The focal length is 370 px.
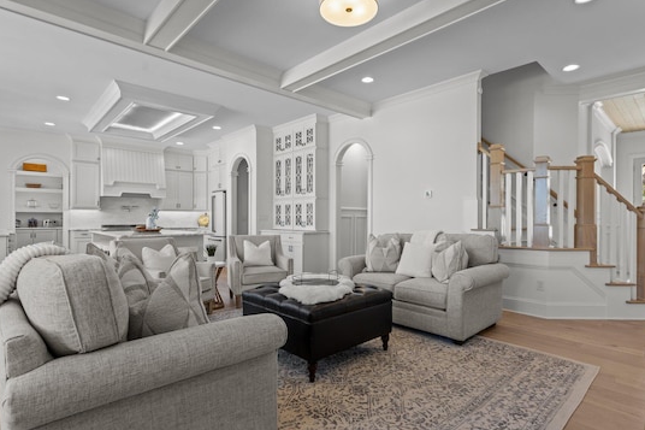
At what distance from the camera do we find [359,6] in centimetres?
263

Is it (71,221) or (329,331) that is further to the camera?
(71,221)

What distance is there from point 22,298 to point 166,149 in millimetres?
8096

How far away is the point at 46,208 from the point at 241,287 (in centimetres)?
600

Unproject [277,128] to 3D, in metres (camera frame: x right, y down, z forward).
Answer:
(-0.86, -1.66, 7.15)

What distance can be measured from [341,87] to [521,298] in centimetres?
358

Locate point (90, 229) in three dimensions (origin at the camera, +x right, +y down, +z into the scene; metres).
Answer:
(-4.95, 0.32, 8.02)

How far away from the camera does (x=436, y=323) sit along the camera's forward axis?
126 inches

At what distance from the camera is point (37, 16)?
3129 millimetres

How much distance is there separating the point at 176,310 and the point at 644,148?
8.96m

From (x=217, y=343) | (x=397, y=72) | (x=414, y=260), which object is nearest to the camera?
(x=217, y=343)

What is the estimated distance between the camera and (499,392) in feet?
7.49

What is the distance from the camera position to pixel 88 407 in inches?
45.7

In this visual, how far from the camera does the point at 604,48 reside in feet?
12.9

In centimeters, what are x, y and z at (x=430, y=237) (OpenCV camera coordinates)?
(122, 26, 408)

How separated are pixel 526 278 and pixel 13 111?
796cm

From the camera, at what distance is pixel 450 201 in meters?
4.80

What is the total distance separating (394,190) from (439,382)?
11.3ft

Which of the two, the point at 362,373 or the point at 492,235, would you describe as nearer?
the point at 362,373

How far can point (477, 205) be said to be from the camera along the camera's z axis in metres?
4.51

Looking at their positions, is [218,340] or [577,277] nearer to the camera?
[218,340]

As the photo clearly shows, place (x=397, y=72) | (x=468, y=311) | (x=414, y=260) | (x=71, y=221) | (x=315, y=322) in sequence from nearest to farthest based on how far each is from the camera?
(x=315, y=322), (x=468, y=311), (x=414, y=260), (x=397, y=72), (x=71, y=221)

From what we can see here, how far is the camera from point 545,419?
1.97 meters
